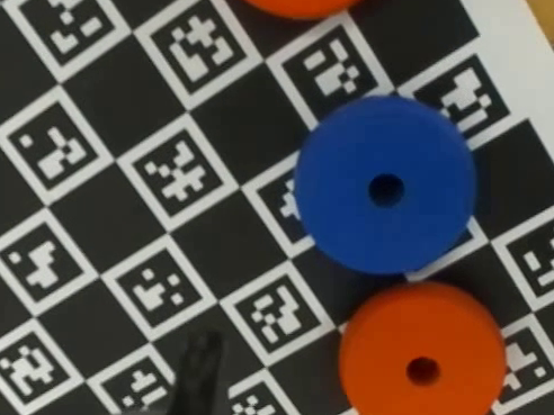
depth at the blue disc near (x=386, y=158) = 7 inches
estimated 3D distance, the surface at (x=119, y=255) to the surface at (x=286, y=402) = 2 inches
the surface at (x=398, y=373) distance from viewpoint = 7 inches
distance from camera to the orange disc near (x=422, y=344) = 7 inches
the surface at (x=217, y=246) depth value = 7 inches
